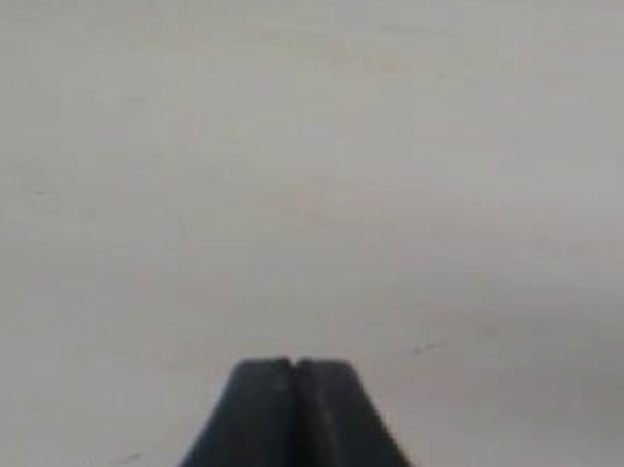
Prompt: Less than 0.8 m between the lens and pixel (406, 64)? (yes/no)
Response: yes

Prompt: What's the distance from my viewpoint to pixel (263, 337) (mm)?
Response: I'd say 380 mm.

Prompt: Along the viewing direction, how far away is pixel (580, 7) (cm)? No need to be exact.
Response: That's 61 cm.

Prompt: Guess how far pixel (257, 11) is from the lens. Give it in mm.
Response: About 592 mm from the camera.

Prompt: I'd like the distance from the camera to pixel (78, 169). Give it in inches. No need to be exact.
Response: Depth: 18 in.

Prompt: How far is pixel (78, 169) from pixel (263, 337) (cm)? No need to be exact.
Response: Roughly 13 cm in a straight line.

